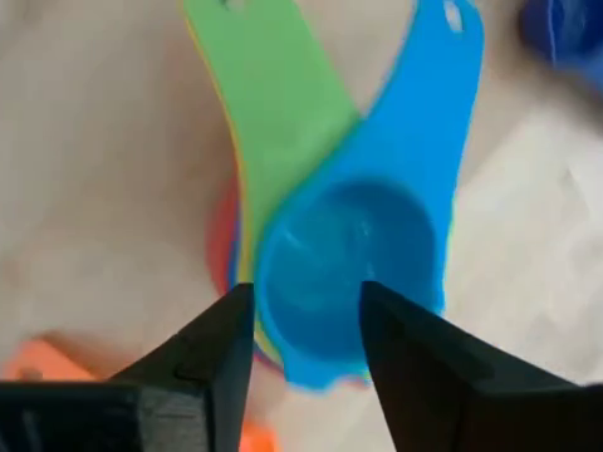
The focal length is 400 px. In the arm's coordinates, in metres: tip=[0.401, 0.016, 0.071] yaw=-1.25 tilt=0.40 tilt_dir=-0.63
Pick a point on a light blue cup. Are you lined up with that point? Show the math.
Light blue cup: at (356, 246)
Spot straight below the gripper: (279, 278)
Offset right in the picture ≈ 0.028 m
Offset up in the picture ≈ 0.009 m
Picture right, in the arm's axes = (cos(yaw), sin(yaw)) = (cos(-1.25), sin(-1.25)) = (0.315, -0.949)
Picture up, in the arm's axes = (-sin(yaw), cos(yaw)) = (0.949, 0.315)
Move = offset right × picture right + offset up × picture up = 0.028 × (0.315, -0.949) + 0.009 × (0.949, 0.315) = (0.017, -0.024) m
Target = tip + move = (0.401, 0.016) + (0.017, -0.024) = (0.418, -0.008) m
Distance to move = √(0.017² + (-0.024)²) = 0.029 m
Lined up (within 0.02 m)? 0.029 ≥ 0.02, so no
